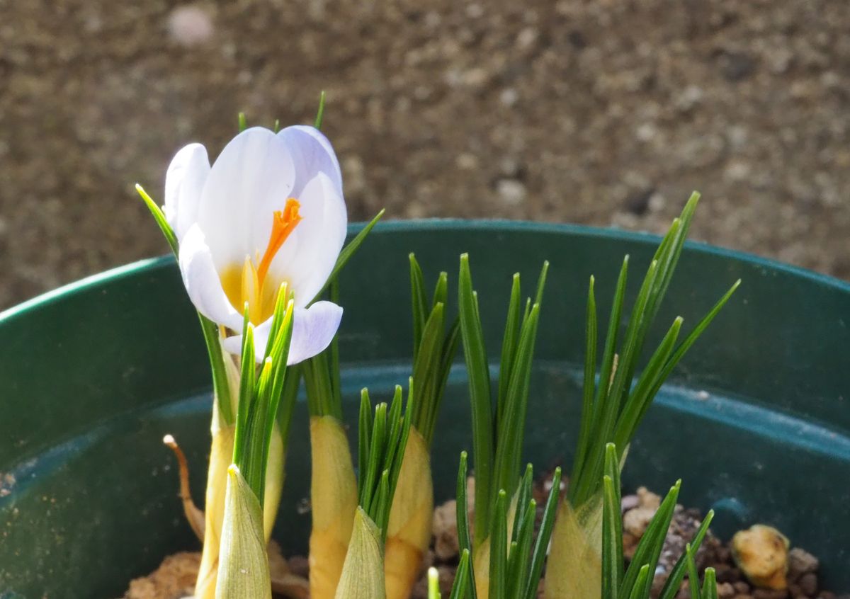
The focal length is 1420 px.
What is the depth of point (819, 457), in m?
0.265
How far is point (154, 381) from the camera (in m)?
0.269
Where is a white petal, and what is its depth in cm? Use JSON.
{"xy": [246, 195], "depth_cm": 22.3}
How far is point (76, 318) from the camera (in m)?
0.254
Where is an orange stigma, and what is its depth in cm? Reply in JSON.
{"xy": [279, 235], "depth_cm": 22.0}
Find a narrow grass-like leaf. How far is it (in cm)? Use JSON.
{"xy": [477, 399], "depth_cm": 22.9}
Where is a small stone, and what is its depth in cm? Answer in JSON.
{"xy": [762, 556], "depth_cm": 26.5}
